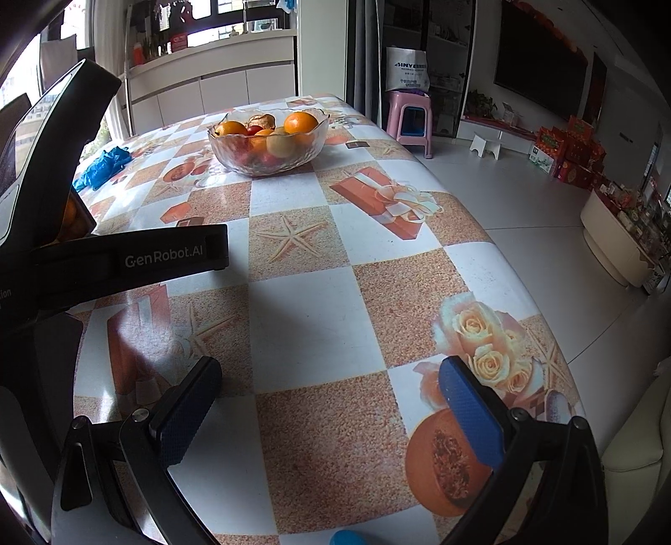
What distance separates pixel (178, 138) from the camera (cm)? Approx. 35.8 cm
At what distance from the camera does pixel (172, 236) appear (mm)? Approx. 77 mm
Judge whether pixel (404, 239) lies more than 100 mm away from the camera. Yes
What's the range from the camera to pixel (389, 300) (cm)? Approx. 13.7 cm
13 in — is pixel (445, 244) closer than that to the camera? Yes
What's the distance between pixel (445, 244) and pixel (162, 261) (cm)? Approx. 16.1 cm
